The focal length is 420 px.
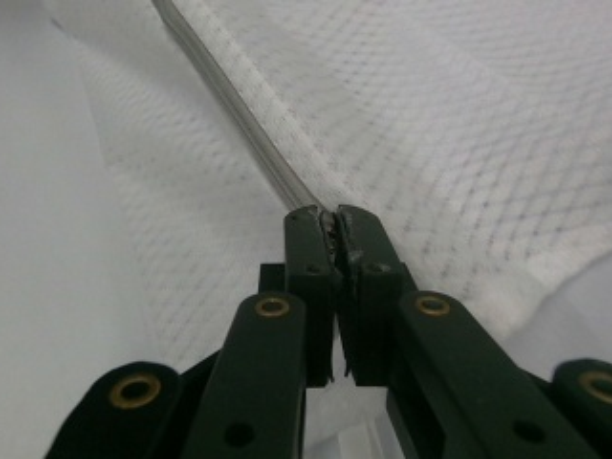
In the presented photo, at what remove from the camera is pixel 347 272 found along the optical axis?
0.083 meters

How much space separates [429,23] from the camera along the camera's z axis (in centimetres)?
18.1

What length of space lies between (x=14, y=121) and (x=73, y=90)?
37 millimetres

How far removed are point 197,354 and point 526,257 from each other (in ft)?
0.342

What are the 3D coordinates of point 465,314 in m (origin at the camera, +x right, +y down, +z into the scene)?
(0.026, 0.014, 0.069)

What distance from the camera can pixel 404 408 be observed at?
0.229ft

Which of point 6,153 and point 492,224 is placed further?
point 6,153

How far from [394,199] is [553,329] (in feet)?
0.195

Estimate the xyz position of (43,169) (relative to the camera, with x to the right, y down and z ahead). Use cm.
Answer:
(-12.9, -3.0, 20.2)

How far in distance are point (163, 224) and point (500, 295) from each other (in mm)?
124

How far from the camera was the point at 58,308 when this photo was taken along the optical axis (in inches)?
6.50

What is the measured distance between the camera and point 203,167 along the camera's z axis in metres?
0.164

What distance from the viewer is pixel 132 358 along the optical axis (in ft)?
0.485

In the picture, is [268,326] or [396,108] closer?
[268,326]

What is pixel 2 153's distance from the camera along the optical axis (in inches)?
8.46

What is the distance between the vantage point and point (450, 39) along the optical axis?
0.173m

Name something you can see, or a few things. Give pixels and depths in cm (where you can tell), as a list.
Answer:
- zipper [234, 115]: 15.5 cm
- mesh [494, 144]

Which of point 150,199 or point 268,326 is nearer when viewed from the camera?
point 268,326
